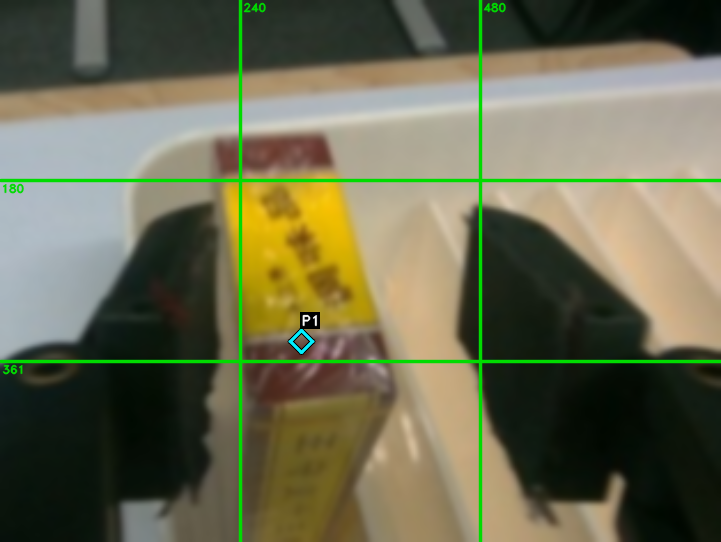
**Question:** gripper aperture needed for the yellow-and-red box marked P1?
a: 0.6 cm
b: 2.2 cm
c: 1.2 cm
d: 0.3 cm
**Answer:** b

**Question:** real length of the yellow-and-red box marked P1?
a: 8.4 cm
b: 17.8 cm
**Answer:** a

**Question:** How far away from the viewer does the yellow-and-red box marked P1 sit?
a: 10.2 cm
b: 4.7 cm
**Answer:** a

